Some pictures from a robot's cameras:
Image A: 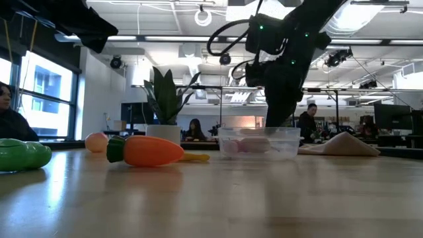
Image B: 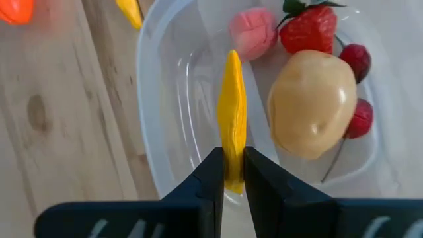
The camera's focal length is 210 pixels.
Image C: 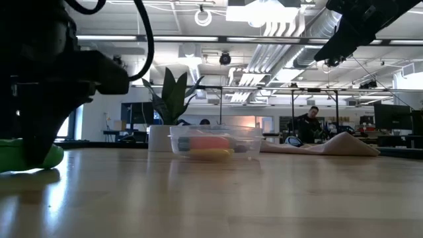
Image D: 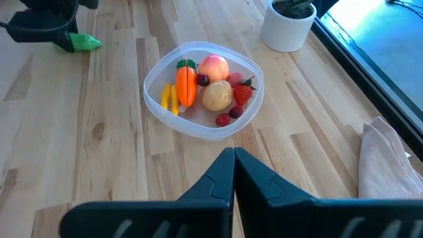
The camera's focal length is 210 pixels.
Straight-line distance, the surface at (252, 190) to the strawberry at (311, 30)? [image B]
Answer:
Roughly 0.091 m.
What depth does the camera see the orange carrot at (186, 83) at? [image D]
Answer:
Roughly 0.347 m.
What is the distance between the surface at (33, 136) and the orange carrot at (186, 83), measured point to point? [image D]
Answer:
Roughly 0.239 m.
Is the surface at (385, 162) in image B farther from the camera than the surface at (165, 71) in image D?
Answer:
No.
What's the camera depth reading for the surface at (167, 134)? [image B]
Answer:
Roughly 0.162 m.
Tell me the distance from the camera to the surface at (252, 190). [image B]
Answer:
Roughly 0.086 m.
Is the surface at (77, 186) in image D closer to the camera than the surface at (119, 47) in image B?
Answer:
No.
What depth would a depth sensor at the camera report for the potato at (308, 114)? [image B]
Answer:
Roughly 0.104 m.
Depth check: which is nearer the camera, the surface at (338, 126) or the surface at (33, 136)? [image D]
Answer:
The surface at (33, 136).
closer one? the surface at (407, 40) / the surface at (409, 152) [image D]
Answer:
The surface at (409, 152).
